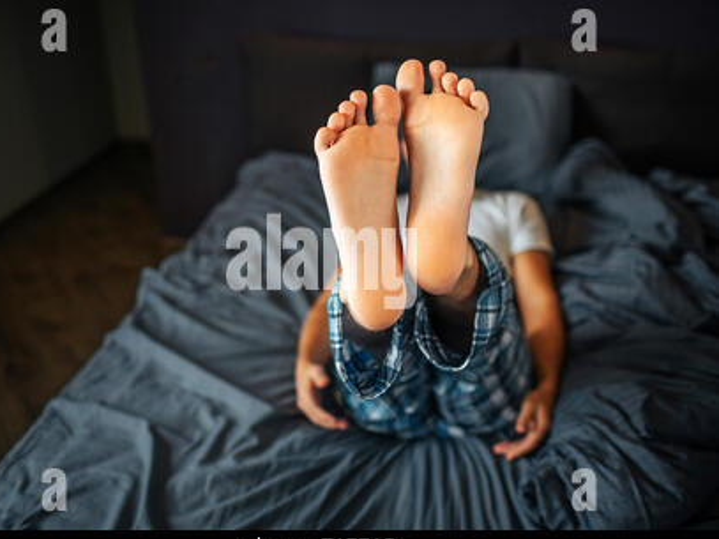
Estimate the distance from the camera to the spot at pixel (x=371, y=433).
I'd say 1.81 meters.
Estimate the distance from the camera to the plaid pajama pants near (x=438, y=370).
I'd say 1.72 meters.
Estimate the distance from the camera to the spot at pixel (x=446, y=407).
I'd say 1.75 meters.
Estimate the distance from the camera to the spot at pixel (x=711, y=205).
I'd say 2.21 meters.
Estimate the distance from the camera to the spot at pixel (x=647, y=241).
I'd say 2.09 meters.
